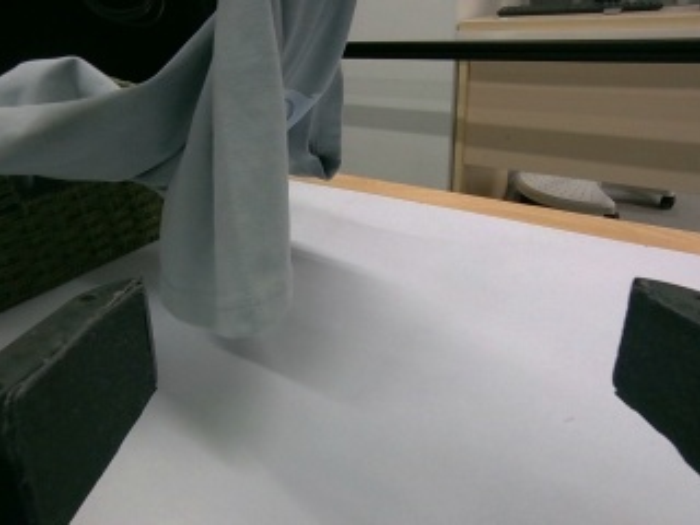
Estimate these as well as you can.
How far into the scene is point (598, 71), counting from the camera?
Answer: 49.1in.
Is the separation between the garment at pixel (226, 219) and the camera under 21in? Yes or no?
Answer: Yes.
